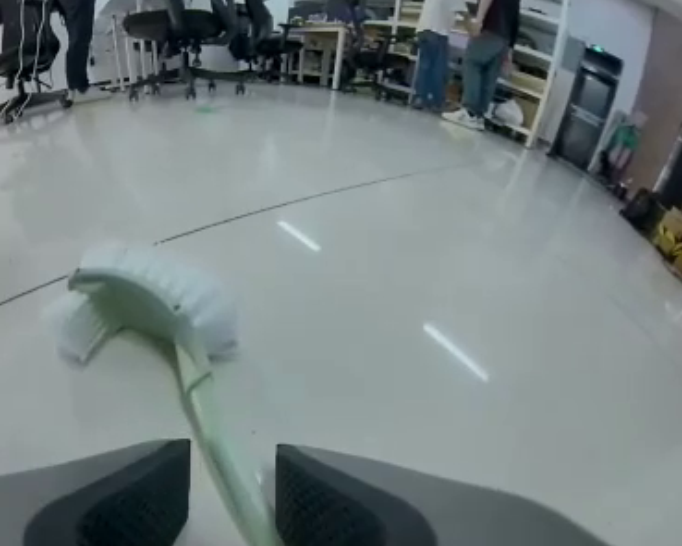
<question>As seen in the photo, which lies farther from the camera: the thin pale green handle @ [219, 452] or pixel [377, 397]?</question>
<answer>pixel [377, 397]</answer>
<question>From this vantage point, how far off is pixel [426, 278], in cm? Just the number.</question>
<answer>27.2</answer>
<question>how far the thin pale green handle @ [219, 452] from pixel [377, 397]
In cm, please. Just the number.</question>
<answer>9.4</answer>
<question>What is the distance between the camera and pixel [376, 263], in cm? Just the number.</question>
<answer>26.9</answer>
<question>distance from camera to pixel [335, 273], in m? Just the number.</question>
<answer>0.241</answer>
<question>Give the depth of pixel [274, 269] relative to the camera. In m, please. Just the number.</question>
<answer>0.224</answer>
